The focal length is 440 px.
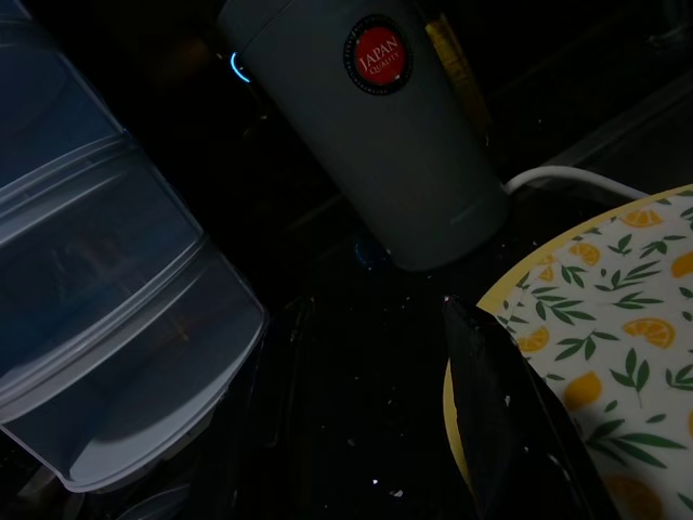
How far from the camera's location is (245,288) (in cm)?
42.2

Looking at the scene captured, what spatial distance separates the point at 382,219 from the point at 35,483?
1.286ft

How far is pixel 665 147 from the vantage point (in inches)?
15.10

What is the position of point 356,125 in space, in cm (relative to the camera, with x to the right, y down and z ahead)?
(0.5, -9.7, 31.2)

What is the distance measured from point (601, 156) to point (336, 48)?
0.934 feet

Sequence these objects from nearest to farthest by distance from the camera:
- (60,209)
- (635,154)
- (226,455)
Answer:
(226,455), (60,209), (635,154)

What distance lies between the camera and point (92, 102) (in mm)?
356

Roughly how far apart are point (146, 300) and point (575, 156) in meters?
0.41

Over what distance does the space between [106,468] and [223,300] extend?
0.537 ft

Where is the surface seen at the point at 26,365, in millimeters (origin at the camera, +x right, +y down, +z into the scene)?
(-244, 79, 328)

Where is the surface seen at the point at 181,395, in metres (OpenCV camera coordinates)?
(-0.146, 0.116, 0.377)

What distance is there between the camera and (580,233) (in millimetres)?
241

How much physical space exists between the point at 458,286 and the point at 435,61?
16.6 cm

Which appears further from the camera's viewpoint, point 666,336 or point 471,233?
point 471,233

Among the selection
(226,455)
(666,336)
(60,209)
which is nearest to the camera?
(226,455)

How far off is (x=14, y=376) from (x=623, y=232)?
1.371ft

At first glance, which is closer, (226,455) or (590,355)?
(226,455)

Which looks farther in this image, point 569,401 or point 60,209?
point 60,209

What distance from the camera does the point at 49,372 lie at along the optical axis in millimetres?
318

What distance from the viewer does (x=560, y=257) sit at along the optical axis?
0.24 metres

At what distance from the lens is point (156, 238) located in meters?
0.36

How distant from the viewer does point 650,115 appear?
1.382 feet

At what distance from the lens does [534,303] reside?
0.728 feet
